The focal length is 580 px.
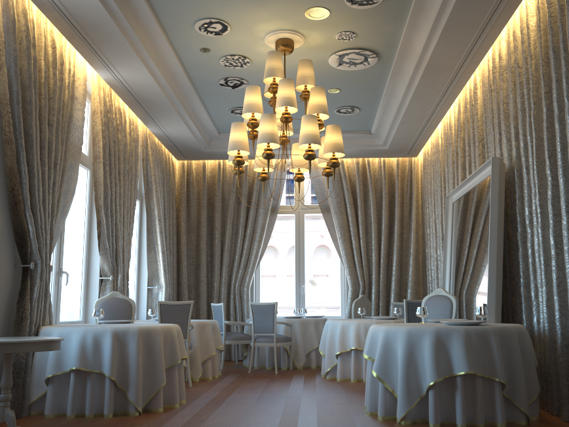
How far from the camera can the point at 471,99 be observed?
812 centimetres

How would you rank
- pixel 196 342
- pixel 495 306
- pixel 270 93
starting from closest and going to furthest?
pixel 495 306 < pixel 270 93 < pixel 196 342

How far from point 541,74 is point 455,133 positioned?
136 inches

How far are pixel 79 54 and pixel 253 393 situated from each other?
483 cm

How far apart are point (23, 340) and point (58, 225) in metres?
2.37

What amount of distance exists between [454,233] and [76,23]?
5529 millimetres

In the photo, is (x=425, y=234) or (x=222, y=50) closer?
(x=222, y=50)

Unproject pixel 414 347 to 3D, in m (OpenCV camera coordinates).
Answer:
(1.15, 1.18, 5.10)

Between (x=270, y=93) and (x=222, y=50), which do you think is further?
(x=222, y=50)

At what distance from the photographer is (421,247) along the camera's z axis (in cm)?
1179

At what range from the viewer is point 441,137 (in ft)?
32.8

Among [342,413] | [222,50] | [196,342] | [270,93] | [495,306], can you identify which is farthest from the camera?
[196,342]

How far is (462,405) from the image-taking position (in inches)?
190

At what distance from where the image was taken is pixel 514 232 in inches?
254

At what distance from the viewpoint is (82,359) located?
547cm

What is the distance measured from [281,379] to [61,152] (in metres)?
4.26

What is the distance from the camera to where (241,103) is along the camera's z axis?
954cm

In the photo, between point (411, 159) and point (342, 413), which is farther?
point (411, 159)

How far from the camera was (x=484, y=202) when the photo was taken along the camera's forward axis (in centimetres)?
678

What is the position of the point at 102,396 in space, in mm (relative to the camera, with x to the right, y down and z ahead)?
(-1736, 1747, 5565)

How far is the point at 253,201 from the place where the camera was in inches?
467

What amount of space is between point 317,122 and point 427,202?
538 centimetres

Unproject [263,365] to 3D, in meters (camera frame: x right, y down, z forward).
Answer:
(-0.36, 2.62, 9.97)
